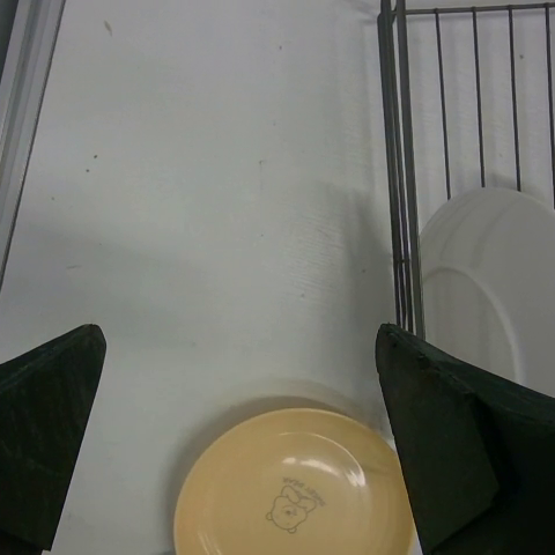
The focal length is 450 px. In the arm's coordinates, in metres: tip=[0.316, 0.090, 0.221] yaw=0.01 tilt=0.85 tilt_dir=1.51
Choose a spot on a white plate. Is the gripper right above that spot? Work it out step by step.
White plate: at (522, 300)
Going straight down, the gripper lands at: (226, 293)
Gap right in the picture ≈ 0.149 m
Gap up in the picture ≈ 0.005 m
Picture right, in the arm's axes = (cos(yaw), sin(yaw)) = (cos(0.01), sin(0.01)) = (1.000, 0.010)
Picture up, in the arm's axes = (-sin(yaw), cos(yaw)) = (-0.010, 1.000)
Move = gap right * picture right + gap up * picture up = 0.149 * (1.000, 0.010) + 0.005 * (-0.010, 1.000) = (0.149, 0.006) m
Target = tip + move = (0.316, 0.090) + (0.149, 0.006) = (0.465, 0.096) m
Length of the move = sqrt(0.149^2 + 0.006^2) = 0.149 m
Lined up (within 0.02 m)? 0.149 >= 0.02, so no
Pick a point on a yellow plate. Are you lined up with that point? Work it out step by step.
Yellow plate: at (298, 480)
Going straight down, the gripper lands at: (226, 293)
Gap right in the picture ≈ 0.060 m
Gap up in the picture ≈ -0.160 m
Picture right, in the arm's axes = (cos(yaw), sin(yaw)) = (cos(0.01), sin(0.01)) = (1.000, 0.010)
Picture up, in the arm's axes = (-sin(yaw), cos(yaw)) = (-0.010, 1.000)
Move = gap right * picture right + gap up * picture up = 0.060 * (1.000, 0.010) + (-0.160) * (-0.010, 1.000) = (0.062, -0.159) m
Target = tip + move = (0.316, 0.090) + (0.062, -0.159) = (0.378, -0.069) m
Length of the move = sqrt(0.062^2 + (-0.159)^2) = 0.171 m
Lined up (within 0.02 m)? 0.171 >= 0.02, so no
